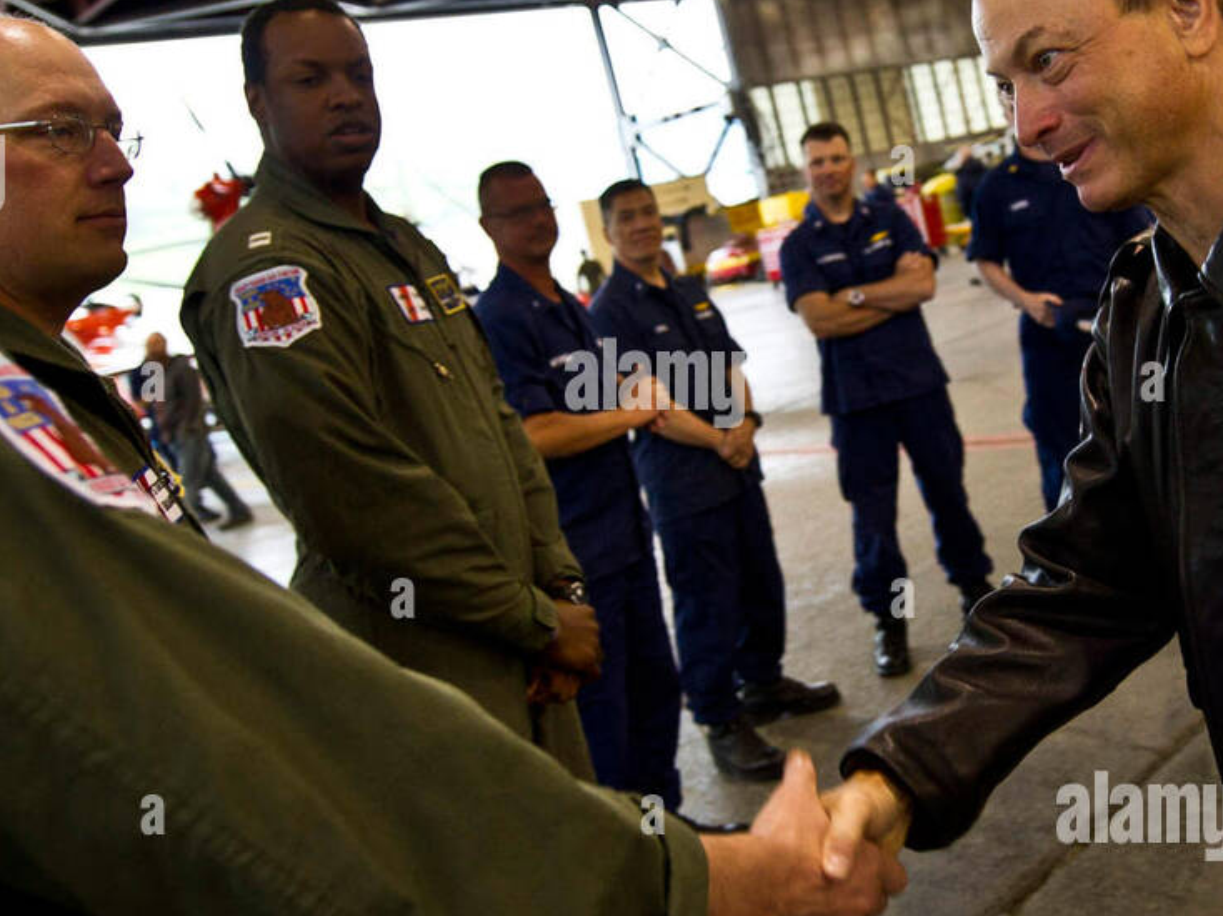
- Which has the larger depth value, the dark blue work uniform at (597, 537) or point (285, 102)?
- The dark blue work uniform at (597, 537)
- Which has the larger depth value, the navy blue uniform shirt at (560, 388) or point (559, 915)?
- The navy blue uniform shirt at (560, 388)
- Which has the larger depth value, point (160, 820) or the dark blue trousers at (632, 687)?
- The dark blue trousers at (632, 687)
